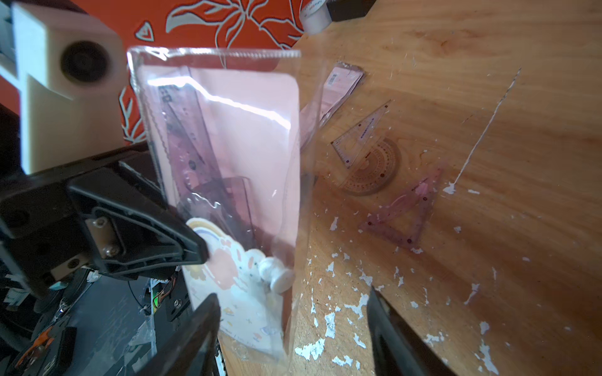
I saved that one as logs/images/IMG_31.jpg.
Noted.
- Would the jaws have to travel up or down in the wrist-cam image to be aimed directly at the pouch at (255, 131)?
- up
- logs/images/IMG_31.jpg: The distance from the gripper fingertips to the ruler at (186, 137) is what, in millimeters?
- roughly 86 mm
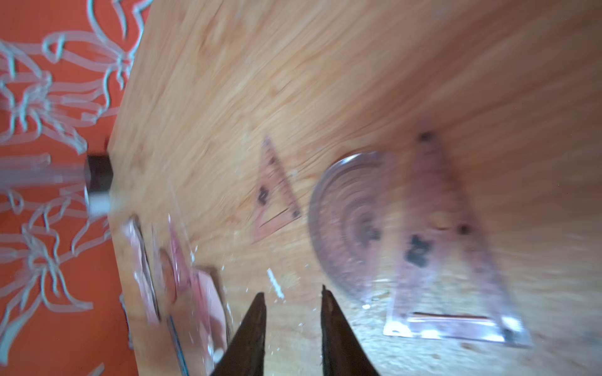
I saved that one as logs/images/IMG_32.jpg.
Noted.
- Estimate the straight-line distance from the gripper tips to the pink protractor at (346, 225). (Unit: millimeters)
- roughly 72 mm
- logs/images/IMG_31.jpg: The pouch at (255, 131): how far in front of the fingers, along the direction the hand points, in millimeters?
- roughly 21 mm
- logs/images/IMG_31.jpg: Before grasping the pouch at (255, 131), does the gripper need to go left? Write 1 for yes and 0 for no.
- 1
